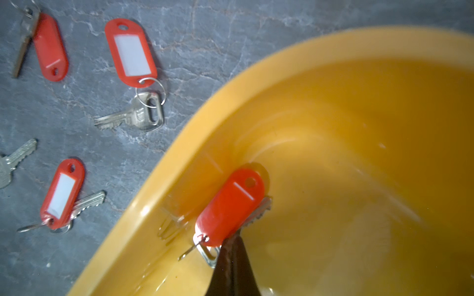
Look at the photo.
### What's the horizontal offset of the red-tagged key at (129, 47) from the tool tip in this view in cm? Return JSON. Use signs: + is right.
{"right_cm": -6.6}

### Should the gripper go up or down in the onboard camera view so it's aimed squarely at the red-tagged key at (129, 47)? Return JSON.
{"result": "up"}

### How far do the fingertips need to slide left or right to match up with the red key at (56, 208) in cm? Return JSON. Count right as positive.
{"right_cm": -12.7}

